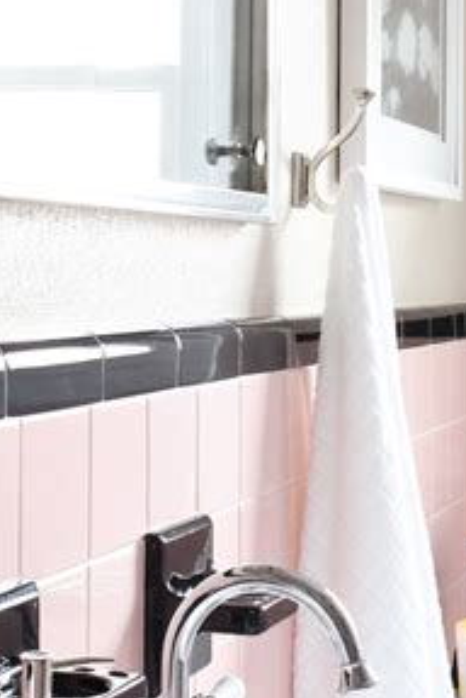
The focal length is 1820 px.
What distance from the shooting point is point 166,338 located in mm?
1473

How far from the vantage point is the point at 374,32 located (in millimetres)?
2087

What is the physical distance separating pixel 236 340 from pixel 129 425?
0.91 feet

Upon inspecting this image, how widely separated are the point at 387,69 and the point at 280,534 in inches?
25.8

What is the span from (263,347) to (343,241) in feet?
0.62

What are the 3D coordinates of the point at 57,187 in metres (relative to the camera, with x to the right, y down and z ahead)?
(-0.12, -0.11, 1.26)

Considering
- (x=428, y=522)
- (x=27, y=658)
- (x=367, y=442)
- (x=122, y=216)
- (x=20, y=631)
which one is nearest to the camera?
(x=27, y=658)

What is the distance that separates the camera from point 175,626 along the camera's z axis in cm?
127

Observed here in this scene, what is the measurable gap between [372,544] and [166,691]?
0.54m

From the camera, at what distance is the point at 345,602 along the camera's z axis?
1801 millimetres

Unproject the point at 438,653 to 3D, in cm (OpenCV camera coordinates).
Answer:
(21, 31, 189)

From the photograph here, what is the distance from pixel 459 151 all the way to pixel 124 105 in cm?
124

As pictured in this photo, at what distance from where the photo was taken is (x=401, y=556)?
1809 millimetres

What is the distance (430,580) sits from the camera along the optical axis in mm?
1907

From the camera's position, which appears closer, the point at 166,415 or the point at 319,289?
the point at 166,415

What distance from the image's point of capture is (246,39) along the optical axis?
1.70 meters

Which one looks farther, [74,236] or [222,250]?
[222,250]

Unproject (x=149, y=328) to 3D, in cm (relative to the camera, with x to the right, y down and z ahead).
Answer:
(-7, -2, 147)

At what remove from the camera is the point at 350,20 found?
6.67 feet

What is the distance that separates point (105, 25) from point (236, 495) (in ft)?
1.61

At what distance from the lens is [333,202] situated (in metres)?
2.01

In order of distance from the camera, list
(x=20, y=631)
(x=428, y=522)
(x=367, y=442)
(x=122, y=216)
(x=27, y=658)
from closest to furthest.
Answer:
(x=27, y=658) < (x=20, y=631) < (x=122, y=216) < (x=367, y=442) < (x=428, y=522)
